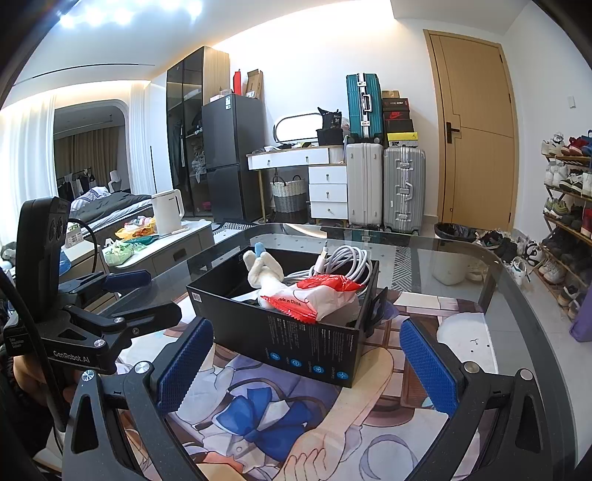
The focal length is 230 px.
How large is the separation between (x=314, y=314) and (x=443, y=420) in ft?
0.497

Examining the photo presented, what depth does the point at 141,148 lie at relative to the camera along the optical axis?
2.632m

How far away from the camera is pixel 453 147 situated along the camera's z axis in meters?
1.717

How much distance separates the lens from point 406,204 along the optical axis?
1.756 m

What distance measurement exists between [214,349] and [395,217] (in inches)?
74.40

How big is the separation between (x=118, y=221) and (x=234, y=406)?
1.840 metres

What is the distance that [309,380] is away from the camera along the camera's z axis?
0.192 metres

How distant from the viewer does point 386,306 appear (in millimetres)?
293

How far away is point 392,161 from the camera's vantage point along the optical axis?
5.451ft

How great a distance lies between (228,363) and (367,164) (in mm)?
1866

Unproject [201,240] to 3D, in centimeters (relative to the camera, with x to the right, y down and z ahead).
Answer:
(-56.0, -8.5, 111.5)

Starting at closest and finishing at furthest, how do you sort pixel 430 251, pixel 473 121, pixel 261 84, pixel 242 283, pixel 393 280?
pixel 242 283 < pixel 393 280 < pixel 430 251 < pixel 473 121 < pixel 261 84

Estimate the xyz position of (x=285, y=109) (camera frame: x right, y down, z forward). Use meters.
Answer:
(-0.235, -1.666, 2.181)

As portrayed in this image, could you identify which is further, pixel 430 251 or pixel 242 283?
pixel 430 251

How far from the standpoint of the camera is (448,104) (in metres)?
1.527

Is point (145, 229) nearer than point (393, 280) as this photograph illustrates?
No

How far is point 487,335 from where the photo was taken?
0.672 ft
